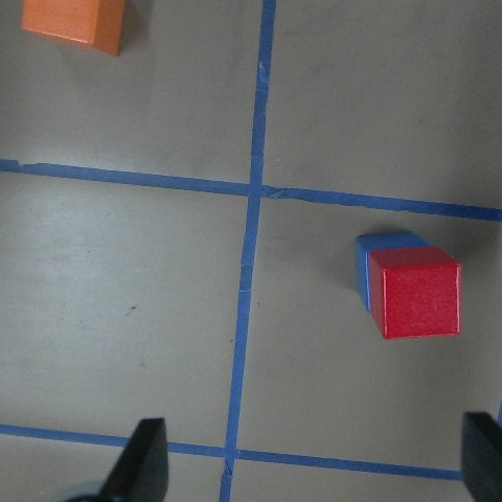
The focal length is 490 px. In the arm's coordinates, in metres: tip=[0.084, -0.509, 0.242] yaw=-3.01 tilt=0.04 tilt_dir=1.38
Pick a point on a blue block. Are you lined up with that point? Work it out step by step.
Blue block: at (390, 241)
Spot straight below the gripper: (293, 276)
Gap right in the picture ≈ 0.074 m
Gap up in the picture ≈ 0.032 m
Picture right, in the arm's axes = (cos(yaw), sin(yaw)) = (cos(-3.01), sin(-3.01)) = (-0.991, -0.131)
Picture up, in the arm's axes = (-sin(yaw), cos(yaw)) = (0.131, -0.991)
Move = gap right · picture right + gap up · picture up = 0.074 · (-0.991, -0.131) + 0.032 · (0.131, -0.991) = (-0.069, -0.041) m
Goal = tip + move = (0.084, -0.509) + (-0.069, -0.041) = (0.015, -0.550) m
Distance to move = √((-0.069)² + (-0.041)²) = 0.080 m
Lined up (within 0.02 m)? 0.080 ≥ 0.02, so no
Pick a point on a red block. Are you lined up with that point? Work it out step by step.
Red block: at (415, 281)
Spot straight below the gripper: (293, 276)
Gap right in the picture ≈ 0.074 m
Gap up in the picture ≈ 0.015 m
Picture right, in the arm's axes = (cos(yaw), sin(yaw)) = (cos(-3.01), sin(-3.01)) = (-0.991, -0.131)
Picture up, in the arm's axes = (-sin(yaw), cos(yaw)) = (0.131, -0.991)
Move = gap right · picture right + gap up · picture up = 0.074 · (-0.991, -0.131) + 0.015 · (0.131, -0.991) = (-0.071, -0.025) m
Goal = tip + move = (0.084, -0.509) + (-0.071, -0.025) = (0.013, -0.534) m
Distance to move = √((-0.071)² + (-0.025)²) = 0.075 m
Lined up (within 0.02 m)? 0.075 ≥ 0.02, so no
